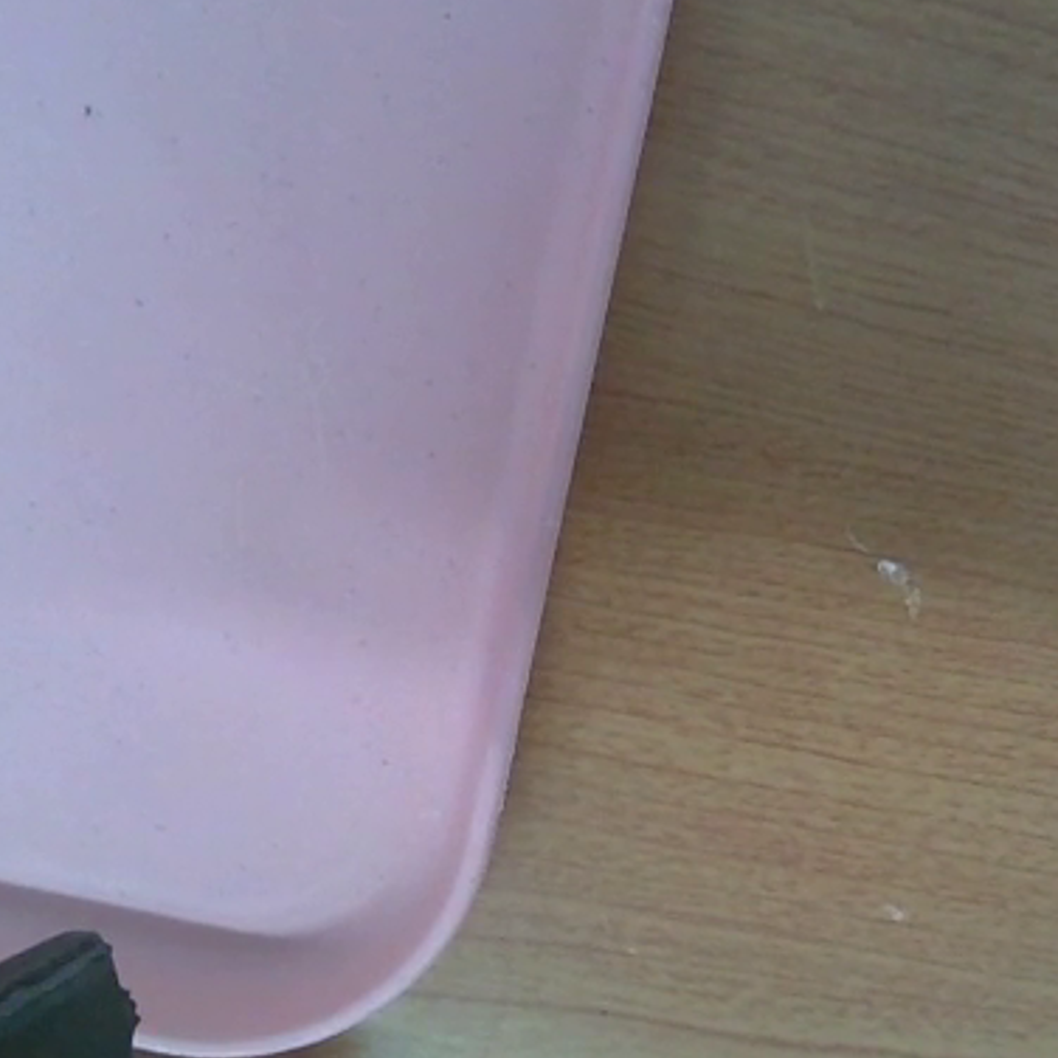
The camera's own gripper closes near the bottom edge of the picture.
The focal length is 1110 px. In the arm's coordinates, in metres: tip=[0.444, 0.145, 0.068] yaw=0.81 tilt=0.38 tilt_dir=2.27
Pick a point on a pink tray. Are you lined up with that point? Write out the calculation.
Pink tray: pixel (181, 285)
Where the gripper would land: (651, 846)
Offset right in the picture ~ -0.060 m
Offset up in the picture ~ 0.074 m
Picture right, in the arm's axes = (cos(yaw), sin(yaw)) = (cos(0.81), sin(0.81)) = (0.689, 0.724)
Picture up, in the arm's axes = (-sin(yaw), cos(yaw)) = (-0.724, 0.689)
Move = offset right * picture right + offset up * picture up = -0.060 * (0.689, 0.724) + 0.074 * (-0.724, 0.689) = (-0.095, 0.008) m
Target = tip + move = (0.444, 0.145) + (-0.095, 0.008) = (0.349, 0.153) m
Distance to move = sqrt((-0.095)**2 + 0.008**2) = 0.095 m
Lined up (within 0.02 m)? 0.095 >= 0.02, so no
